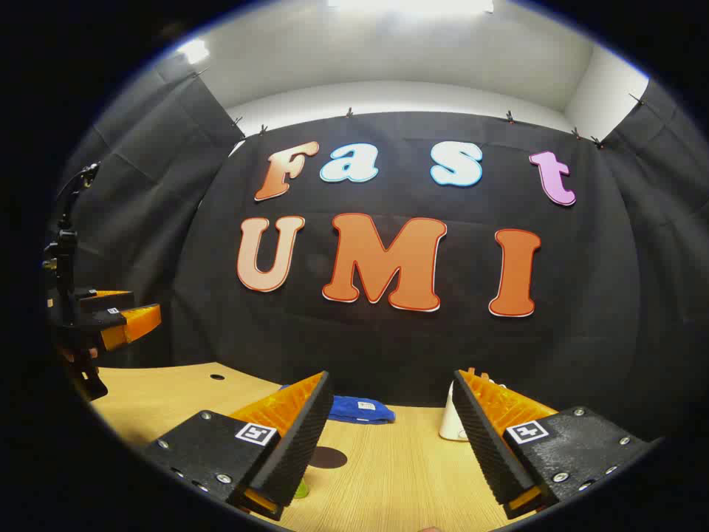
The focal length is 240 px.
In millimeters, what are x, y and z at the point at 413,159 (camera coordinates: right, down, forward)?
(189, -415, 708)

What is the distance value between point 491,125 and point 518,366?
100.8cm

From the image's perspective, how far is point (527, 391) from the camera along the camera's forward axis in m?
0.424

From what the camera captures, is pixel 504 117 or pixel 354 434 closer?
pixel 354 434

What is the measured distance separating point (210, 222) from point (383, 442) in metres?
1.046

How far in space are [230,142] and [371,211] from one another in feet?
3.496

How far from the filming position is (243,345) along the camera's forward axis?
2.214ft

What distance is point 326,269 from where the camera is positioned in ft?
2.170

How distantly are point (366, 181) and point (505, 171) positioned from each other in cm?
47.5

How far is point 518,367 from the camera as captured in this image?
45.5 cm

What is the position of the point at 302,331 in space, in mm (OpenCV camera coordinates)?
(-153, 209, 639)

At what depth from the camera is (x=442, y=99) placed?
2.672 ft

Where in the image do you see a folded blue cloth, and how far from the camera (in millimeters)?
[358,408], 492 millimeters

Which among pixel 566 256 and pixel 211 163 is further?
pixel 211 163

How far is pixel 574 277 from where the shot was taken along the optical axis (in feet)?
1.487

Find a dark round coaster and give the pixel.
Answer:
(328, 458)

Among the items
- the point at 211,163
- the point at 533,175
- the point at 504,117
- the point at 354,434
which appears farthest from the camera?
the point at 211,163

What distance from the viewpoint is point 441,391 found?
518mm

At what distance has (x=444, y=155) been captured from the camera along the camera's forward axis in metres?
0.684
